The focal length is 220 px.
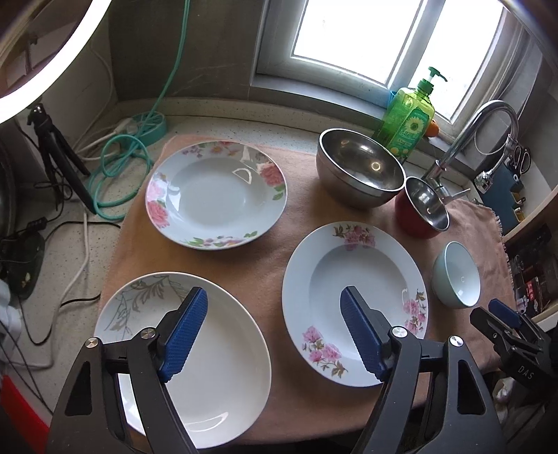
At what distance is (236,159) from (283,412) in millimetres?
327

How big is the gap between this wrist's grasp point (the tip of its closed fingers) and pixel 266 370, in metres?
0.10

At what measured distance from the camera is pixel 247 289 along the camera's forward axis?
22.7cm

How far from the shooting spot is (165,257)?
22.5 centimetres

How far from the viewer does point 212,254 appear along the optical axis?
23.9 centimetres

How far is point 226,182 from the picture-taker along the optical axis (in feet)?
0.97

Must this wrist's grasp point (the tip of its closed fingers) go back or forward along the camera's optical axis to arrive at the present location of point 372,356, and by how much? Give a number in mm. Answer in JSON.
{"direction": "back", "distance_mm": 63}

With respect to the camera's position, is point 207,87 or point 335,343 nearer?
point 335,343

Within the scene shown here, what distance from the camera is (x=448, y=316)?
9.75 inches

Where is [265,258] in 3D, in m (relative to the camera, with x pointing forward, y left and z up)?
(0.248, 0.012, -0.030)

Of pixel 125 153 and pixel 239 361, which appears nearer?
pixel 239 361

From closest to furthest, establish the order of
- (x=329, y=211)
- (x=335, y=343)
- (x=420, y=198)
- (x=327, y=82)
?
(x=335, y=343) → (x=329, y=211) → (x=420, y=198) → (x=327, y=82)

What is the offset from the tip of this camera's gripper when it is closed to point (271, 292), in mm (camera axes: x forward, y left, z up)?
(99, 4, -31)

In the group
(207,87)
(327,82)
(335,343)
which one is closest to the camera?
(335,343)

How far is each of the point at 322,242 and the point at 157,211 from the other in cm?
19.8

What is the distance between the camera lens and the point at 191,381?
0.532 ft

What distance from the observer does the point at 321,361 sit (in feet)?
0.58

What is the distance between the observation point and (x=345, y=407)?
0.563 ft

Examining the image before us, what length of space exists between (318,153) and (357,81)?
0.39 m

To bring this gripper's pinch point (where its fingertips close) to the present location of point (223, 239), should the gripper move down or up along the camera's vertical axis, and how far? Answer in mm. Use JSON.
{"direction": "up", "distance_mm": 27}

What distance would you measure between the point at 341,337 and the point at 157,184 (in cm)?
28.7

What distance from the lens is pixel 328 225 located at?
259 millimetres

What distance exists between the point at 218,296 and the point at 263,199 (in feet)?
0.45

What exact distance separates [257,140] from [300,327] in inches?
14.49

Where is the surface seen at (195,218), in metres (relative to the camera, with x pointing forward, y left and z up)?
(0.255, 0.100, 0.017)

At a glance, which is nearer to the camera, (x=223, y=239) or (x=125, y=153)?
(x=223, y=239)

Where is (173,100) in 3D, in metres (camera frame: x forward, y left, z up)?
(0.394, 0.239, 0.311)
